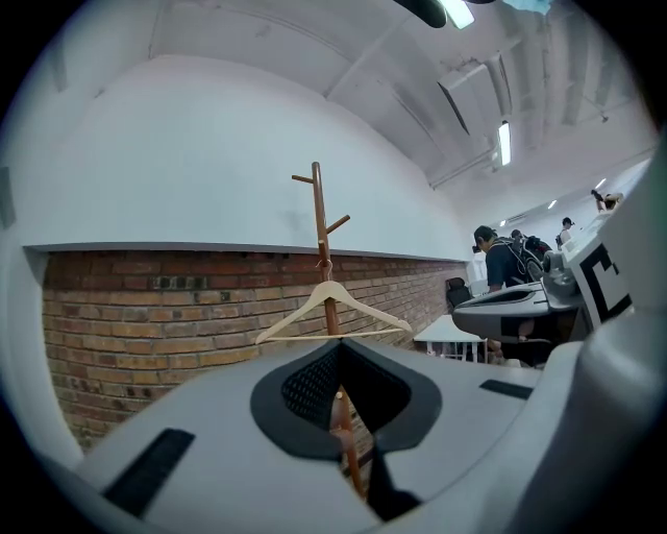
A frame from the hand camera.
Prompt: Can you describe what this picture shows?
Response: A fisheye view shows a pale hanger and a wooden coat stand in front of a white and brick wall, with a black and light-coloured gripper in the foreground and people and equipment off to the right.

Prompt: In three-dimensional space, how far apart are the spot at x=367, y=250 and the rack near x=321, y=224? A rough figure will do.
Response: 43 cm

Prompt: Please report the distance between the lens and the rack near x=321, y=224. A rough figure will do.
Response: 50 cm

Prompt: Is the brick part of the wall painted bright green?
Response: No, it's reddish-brown and tan.

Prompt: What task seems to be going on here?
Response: A gripper seems to be hanging a clothes hanger on a wooden coat stand, or taking it off.

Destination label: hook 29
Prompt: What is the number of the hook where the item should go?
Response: Hook 29

Prompt: Estimate how far the spot at x=193, y=242 lies from the spot at x=365, y=273 in the physical scene. A rough figure will do.
Response: 90 cm

